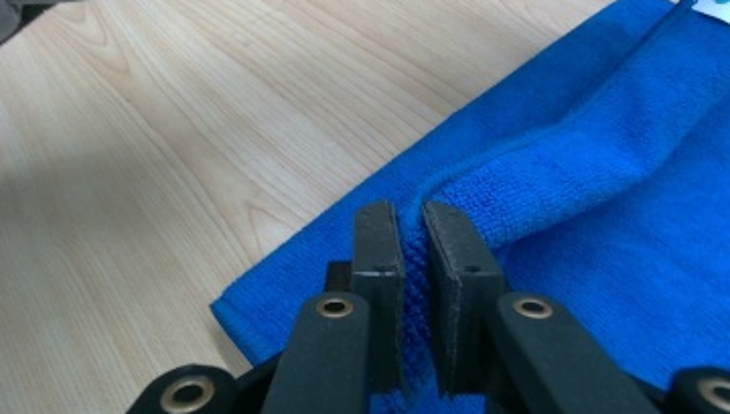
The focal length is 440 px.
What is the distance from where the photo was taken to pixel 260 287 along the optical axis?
0.527ft

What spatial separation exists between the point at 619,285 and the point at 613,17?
177 mm

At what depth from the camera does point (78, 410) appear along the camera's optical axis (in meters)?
0.157

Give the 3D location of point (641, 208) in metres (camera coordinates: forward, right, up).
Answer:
(0.191, 0.121, 0.000)

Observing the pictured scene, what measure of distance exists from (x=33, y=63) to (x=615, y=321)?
0.358 m

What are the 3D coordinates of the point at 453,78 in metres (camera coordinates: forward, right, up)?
(0.258, 0.052, 0.076)

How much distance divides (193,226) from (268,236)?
36mm

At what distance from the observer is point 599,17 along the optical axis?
10.35 inches

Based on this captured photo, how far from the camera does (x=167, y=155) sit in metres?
0.231

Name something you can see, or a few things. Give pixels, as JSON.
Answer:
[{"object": "cloth", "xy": [649, 169]}]

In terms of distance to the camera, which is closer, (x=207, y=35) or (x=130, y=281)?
(x=130, y=281)

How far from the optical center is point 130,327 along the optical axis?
175 mm

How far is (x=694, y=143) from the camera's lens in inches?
8.34

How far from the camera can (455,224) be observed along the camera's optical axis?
0.094 m

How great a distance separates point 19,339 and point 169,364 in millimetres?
64

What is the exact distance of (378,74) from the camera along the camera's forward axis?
264 millimetres

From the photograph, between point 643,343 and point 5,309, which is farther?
point 5,309

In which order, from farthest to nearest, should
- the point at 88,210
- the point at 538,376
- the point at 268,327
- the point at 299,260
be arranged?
1. the point at 88,210
2. the point at 299,260
3. the point at 268,327
4. the point at 538,376
